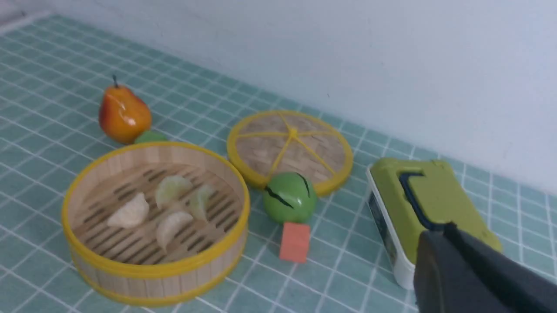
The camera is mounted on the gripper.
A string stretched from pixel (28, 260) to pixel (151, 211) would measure 14.9 centimeters.
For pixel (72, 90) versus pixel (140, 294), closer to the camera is pixel (140, 294).
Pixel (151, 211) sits 51.9 centimeters from the camera.
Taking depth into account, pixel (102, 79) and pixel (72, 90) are 6.5 centimeters apart.
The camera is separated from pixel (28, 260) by 47.5 centimeters.
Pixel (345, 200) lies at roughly 62.9 centimeters from the camera.
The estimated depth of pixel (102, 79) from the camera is 80.6 centimeters.
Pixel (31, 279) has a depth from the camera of 45.7 centimeters.
